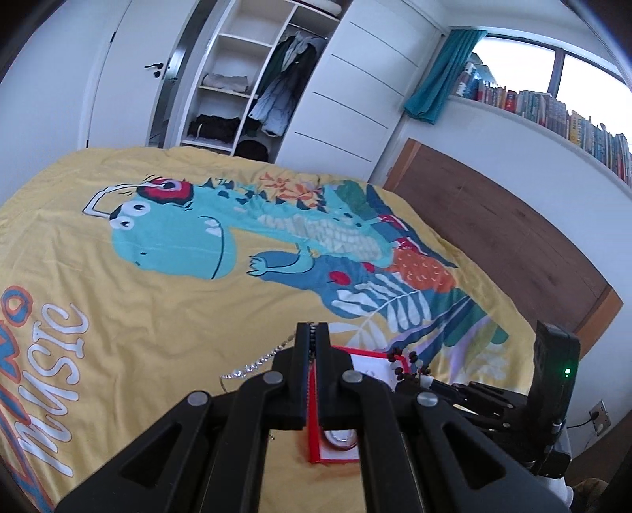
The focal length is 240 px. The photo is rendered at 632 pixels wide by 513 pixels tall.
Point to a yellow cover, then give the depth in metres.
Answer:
(138, 300), 0.345 metres

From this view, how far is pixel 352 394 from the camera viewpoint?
0.071 meters

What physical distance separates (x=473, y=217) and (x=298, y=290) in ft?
3.227

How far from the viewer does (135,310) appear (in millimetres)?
328

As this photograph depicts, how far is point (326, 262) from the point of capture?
674mm

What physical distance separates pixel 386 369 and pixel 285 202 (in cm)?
67.3

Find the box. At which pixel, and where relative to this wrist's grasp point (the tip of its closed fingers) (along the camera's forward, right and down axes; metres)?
(371,355), offset (0.308, 0.115, 0.139)

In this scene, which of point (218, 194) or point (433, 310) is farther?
point (218, 194)

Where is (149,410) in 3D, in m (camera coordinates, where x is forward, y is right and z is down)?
(0.228, -0.221, 0.195)

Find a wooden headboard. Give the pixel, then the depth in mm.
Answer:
[494, 221], 885 mm

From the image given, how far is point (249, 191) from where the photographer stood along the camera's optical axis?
0.841m

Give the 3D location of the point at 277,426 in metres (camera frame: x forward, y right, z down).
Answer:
(0.065, -0.011, 0.052)

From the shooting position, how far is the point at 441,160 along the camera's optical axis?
1172 millimetres

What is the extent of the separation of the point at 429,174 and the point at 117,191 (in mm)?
1510

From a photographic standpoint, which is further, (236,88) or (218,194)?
(236,88)

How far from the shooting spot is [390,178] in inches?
60.14

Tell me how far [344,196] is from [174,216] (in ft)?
2.640

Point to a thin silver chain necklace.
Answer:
(257, 363)

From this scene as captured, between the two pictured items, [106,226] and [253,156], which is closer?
[106,226]

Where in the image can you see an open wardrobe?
(253, 79)

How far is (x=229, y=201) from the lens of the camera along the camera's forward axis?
2.386 ft

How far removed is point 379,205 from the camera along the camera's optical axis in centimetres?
108.7
